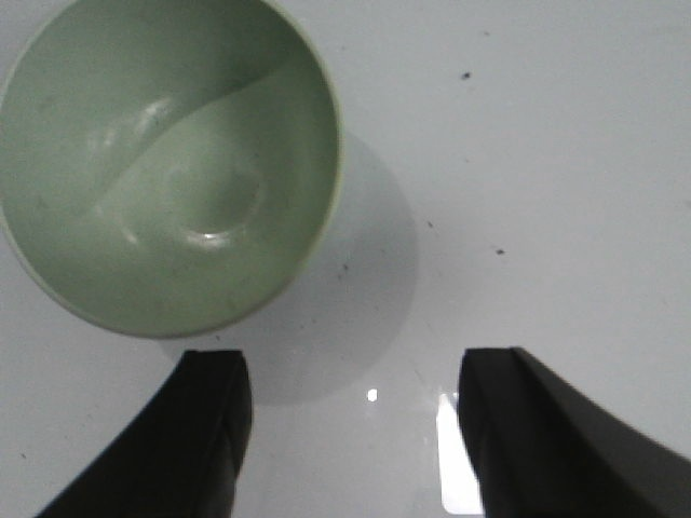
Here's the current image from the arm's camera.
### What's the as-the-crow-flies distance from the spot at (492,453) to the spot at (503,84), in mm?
206mm

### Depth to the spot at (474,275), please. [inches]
9.8in

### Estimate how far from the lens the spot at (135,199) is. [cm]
25.6cm

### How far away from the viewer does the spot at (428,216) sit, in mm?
254mm

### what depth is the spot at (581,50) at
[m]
0.255m

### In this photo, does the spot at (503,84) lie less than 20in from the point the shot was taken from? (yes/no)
Yes

